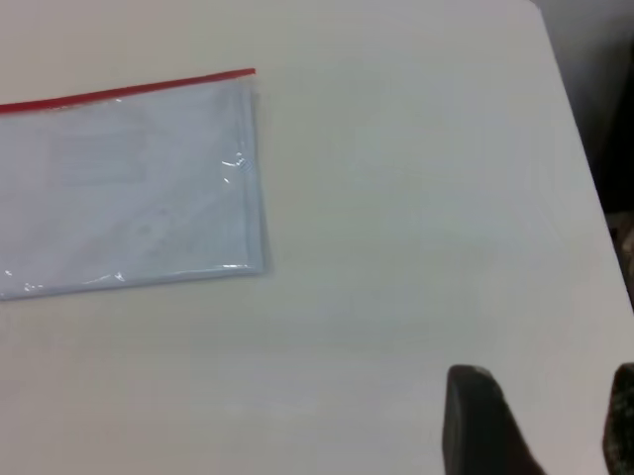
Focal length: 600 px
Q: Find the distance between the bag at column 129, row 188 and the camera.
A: It's 21.4 in away.
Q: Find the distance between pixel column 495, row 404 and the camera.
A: It's 4.1 in away.
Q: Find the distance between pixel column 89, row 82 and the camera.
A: It's 23.5 in away.
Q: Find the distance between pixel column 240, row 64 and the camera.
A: It's 23.9 in away.
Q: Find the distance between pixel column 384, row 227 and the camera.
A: It's 20.5 in away.
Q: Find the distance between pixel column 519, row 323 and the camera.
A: It's 18.6 in away.
